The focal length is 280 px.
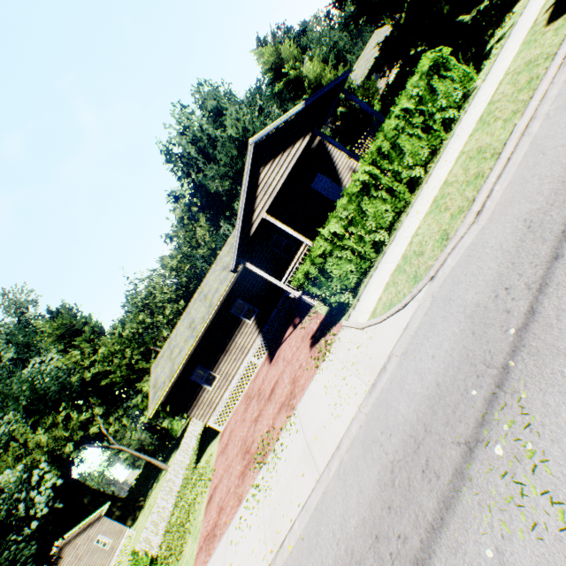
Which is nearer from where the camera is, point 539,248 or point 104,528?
point 539,248

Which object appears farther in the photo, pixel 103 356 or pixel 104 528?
pixel 103 356

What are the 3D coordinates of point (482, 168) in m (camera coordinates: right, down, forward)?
(4.59, -2.64, 6.52)

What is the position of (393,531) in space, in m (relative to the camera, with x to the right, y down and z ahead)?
(1.47, 3.31, 3.77)

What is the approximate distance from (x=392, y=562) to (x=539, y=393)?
2.75 meters

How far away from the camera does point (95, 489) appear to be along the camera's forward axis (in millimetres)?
44688

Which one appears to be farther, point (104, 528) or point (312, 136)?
point (104, 528)

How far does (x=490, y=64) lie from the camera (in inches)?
395

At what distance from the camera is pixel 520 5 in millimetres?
10477

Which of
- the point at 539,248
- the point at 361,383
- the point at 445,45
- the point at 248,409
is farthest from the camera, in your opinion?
the point at 248,409

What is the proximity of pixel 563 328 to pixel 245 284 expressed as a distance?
54.1 feet

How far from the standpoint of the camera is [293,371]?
456 inches

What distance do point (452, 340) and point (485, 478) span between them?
201cm

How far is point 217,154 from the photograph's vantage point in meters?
51.8

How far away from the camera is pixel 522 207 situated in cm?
487

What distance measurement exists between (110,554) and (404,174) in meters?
43.5

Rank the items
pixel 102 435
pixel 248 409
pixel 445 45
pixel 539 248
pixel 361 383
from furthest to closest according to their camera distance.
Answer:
pixel 102 435, pixel 248 409, pixel 445 45, pixel 361 383, pixel 539 248

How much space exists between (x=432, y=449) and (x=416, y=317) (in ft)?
8.54

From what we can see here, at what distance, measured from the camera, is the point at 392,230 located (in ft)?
32.8

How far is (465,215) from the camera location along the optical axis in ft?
20.0

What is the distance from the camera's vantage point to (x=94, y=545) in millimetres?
29375

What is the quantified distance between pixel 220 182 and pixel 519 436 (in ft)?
172

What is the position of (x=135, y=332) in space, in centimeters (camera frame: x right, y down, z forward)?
(-2254, 765, 4331)
